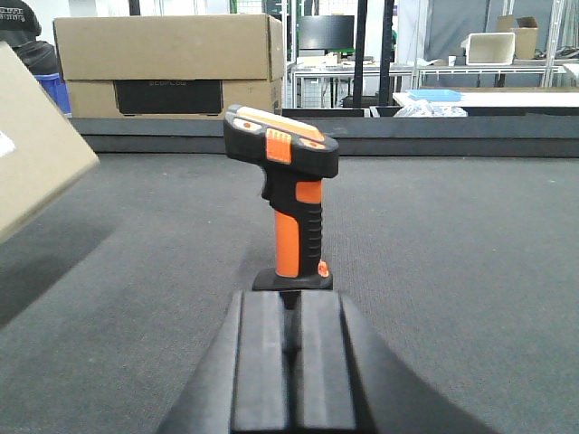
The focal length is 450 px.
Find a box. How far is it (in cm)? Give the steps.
Position in the image: (146, 67)
Edges: (62, 69), (284, 65)
Size in the image = sqrt((284 - 62)**2 + (69 - 65)**2) = 222 px
True size ~ 50.4 cm
Depth = focal length * true size / size in the image = 450 * 50.4 / 222 = 102.2 cm
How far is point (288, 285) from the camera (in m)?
0.414
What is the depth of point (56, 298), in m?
0.448
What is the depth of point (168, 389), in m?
0.328
